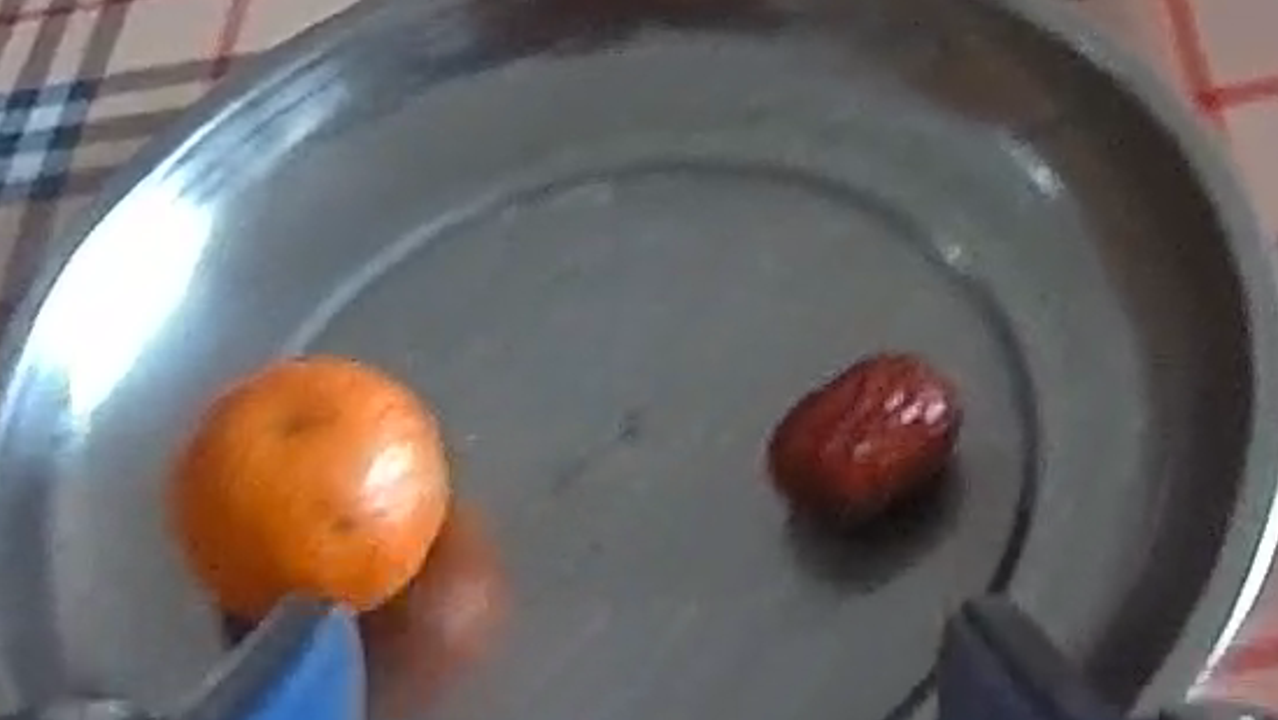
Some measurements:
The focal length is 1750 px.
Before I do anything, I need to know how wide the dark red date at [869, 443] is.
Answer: 3.0 cm
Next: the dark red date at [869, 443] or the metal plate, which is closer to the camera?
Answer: The dark red date
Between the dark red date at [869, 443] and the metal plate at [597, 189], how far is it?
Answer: 8.8 cm
